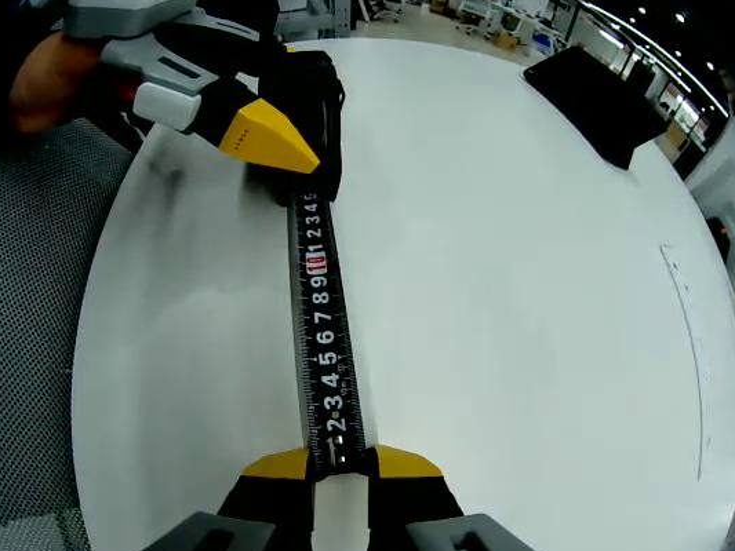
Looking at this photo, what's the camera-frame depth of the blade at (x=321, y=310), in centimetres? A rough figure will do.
13
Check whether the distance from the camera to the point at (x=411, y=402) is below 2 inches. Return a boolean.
false
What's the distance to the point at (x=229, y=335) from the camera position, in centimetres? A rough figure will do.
14
